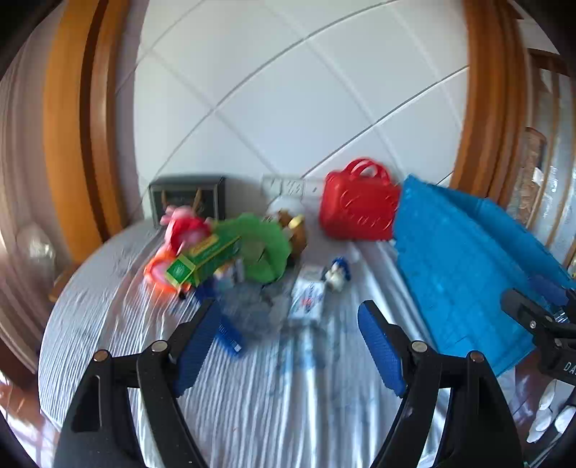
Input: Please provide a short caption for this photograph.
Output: Gripper above a cluttered white table
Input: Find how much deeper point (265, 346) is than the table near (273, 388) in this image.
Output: 8.1 centimetres.
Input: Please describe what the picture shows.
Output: A wrist-level view shows dark gripper fingers over a glossy white table holding a pile of assorted small items, a red object with a handle and a large teal container, with orange-brown curtains behind.
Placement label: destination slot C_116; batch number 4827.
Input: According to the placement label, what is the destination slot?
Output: C_116
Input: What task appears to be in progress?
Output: A gripper appears to be positioned to pick up or sort the assorted items on the table.
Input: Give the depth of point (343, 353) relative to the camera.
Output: 40.7 centimetres.
